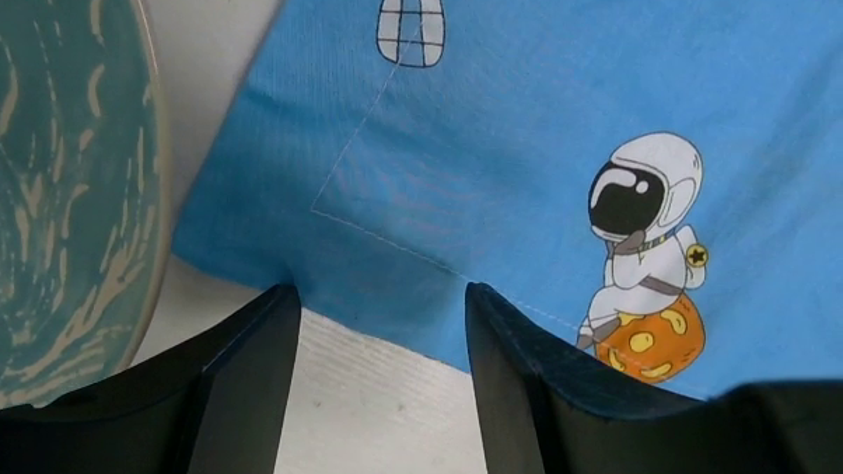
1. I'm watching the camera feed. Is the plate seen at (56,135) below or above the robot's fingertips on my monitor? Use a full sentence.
The plate seen at (56,135) appears above the robot's fingertips in the frame.
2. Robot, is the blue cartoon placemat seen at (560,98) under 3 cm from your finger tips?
no
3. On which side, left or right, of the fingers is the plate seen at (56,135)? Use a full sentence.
In the photo, the plate is found to the left of the gripper.
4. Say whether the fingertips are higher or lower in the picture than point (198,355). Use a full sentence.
The fingertips are higher in the picture.
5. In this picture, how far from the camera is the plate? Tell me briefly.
Measured from the camera, the plate is 11.1 cm away.
